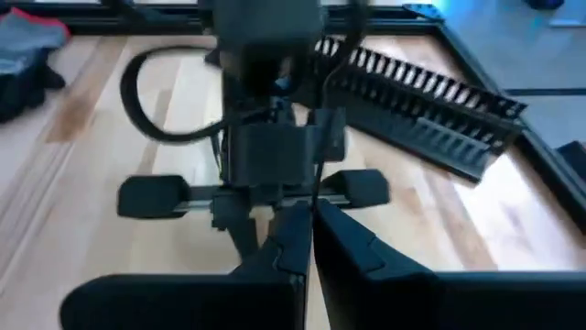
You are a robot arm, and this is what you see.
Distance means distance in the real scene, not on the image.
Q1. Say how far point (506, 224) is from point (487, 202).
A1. 0.026 m

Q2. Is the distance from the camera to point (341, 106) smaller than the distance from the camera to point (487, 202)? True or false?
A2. false

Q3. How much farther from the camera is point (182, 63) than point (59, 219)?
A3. 0.159 m

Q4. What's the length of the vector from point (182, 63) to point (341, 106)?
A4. 0.238 m

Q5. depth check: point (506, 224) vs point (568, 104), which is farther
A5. point (568, 104)

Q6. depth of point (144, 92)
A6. 0.387 m

